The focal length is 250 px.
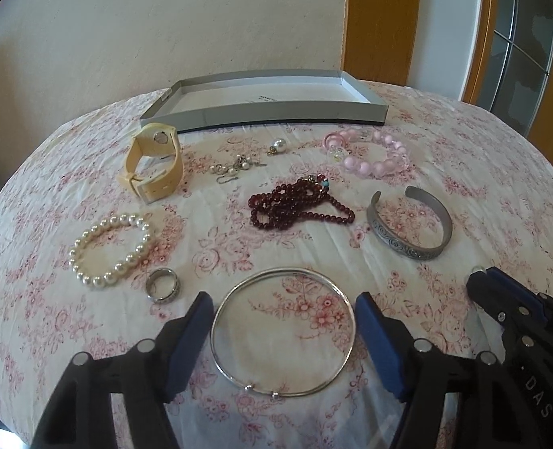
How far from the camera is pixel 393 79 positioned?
1.469ft

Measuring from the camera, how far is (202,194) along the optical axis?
0.600 feet

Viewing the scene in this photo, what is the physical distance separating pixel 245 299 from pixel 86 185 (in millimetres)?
219

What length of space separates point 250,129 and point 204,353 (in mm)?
226

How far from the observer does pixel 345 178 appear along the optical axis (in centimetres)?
19.3

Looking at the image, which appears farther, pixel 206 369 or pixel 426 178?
pixel 426 178

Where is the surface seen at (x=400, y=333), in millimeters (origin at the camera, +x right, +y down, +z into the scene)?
(47, 41, 77)

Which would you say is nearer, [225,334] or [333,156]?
[225,334]

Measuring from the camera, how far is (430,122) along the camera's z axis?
0.983ft

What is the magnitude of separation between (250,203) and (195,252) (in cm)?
5.0

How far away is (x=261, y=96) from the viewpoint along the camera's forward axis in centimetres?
33.4

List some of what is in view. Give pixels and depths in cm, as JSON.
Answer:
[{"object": "floral-clothed bench", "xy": [487, 183], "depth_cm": 19.8}]

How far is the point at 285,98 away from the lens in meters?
0.323

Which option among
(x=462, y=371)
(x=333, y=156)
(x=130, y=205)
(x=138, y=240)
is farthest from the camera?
(x=333, y=156)

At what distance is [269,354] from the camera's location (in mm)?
105

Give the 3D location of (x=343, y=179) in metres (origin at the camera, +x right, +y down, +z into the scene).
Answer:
(0.053, -0.037, 0.192)

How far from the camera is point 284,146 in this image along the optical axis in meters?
0.217

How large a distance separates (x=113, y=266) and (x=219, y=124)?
18.9 centimetres
